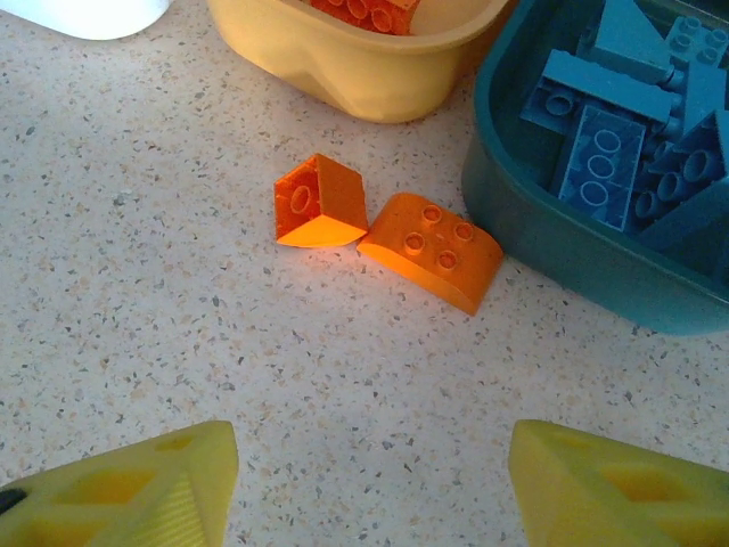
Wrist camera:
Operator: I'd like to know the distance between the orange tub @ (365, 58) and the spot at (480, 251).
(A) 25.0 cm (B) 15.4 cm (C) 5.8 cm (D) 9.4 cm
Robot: D
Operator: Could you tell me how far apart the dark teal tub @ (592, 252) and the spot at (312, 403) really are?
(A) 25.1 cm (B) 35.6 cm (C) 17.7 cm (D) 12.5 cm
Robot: D
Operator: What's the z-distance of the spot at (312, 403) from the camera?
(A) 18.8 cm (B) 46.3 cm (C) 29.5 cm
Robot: A
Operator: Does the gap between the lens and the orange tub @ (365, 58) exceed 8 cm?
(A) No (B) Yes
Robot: B
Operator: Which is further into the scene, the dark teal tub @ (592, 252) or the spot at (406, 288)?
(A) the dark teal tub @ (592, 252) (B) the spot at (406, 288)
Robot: B
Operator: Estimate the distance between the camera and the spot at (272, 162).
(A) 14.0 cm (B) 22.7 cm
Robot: B
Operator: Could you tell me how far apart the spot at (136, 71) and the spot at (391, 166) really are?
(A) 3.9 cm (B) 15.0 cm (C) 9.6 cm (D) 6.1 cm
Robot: B
